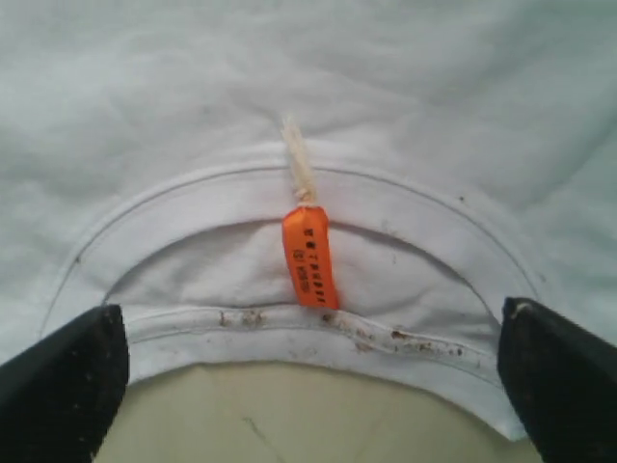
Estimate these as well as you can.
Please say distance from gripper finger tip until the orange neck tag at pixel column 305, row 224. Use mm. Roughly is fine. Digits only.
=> 38
